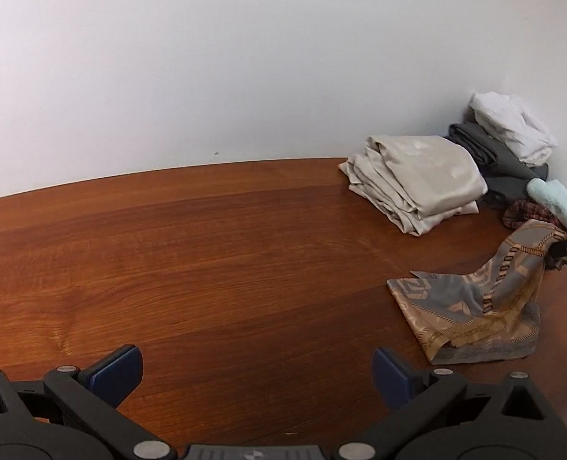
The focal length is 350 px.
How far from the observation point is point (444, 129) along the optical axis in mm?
860

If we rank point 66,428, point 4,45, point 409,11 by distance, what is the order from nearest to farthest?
point 66,428 < point 4,45 < point 409,11

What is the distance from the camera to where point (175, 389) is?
0.29 m

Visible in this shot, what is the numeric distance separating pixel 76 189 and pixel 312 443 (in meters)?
0.52

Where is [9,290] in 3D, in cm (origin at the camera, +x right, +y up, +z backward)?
(-33.5, -6.7, -32.3)

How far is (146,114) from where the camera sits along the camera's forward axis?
526mm

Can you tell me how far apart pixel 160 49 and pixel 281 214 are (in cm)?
33.4

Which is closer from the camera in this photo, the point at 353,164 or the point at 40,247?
the point at 40,247

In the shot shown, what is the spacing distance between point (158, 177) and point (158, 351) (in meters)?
0.34

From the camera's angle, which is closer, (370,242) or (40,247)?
(40,247)

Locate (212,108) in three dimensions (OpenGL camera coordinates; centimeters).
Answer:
(-12.1, 21.7, -57.6)

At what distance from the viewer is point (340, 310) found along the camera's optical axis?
414mm

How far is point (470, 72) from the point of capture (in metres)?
0.78

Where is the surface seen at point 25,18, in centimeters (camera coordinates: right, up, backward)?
(-36.9, 33.1, -33.3)

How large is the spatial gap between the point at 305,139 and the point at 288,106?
8.8 cm

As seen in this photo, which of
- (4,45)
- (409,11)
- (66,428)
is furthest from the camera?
(409,11)

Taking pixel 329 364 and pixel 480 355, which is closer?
pixel 329 364

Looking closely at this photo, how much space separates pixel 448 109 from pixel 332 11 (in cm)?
45.4

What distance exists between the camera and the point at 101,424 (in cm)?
6.0

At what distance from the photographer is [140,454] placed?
0.172ft

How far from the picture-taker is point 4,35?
1.082 feet

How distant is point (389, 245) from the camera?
54.4cm

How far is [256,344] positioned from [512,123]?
815 millimetres
